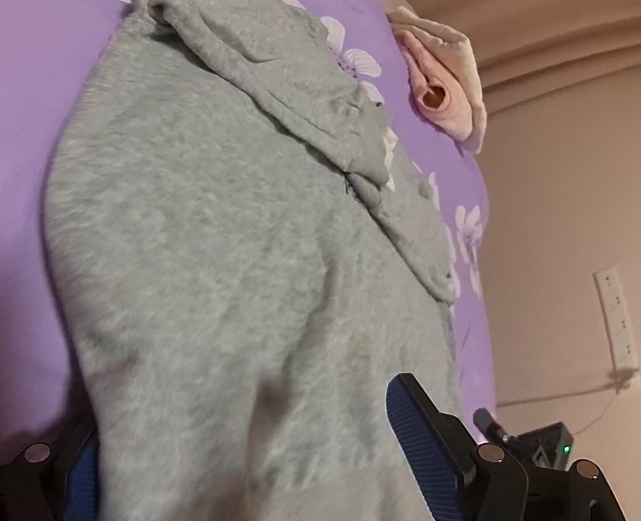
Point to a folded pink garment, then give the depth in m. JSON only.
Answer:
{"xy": [441, 92], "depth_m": 0.580}

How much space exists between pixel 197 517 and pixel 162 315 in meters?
0.068

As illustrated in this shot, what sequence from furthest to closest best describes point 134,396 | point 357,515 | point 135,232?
point 357,515, point 135,232, point 134,396

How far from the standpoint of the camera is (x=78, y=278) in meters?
0.091

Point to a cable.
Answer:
(562, 395)

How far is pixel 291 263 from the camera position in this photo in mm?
190

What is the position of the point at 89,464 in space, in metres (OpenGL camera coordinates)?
(-0.057, -0.052, -0.070)

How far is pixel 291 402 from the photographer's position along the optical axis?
0.151m

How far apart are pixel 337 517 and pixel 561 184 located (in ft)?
4.970

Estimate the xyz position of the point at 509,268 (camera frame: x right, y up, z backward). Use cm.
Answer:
(69.8, -2.3, -123.6)

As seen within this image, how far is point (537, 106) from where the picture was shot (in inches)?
56.23

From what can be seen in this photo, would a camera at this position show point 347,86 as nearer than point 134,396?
No

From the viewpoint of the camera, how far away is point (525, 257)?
1.215m

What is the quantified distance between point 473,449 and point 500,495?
1.7cm

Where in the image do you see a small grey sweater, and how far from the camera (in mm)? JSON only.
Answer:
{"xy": [223, 252], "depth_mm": 151}

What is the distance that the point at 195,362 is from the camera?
0.120 m

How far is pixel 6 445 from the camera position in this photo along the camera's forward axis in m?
0.061

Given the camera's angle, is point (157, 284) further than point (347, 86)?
No

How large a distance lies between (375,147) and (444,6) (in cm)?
126.7

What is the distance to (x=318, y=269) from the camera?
0.690 feet
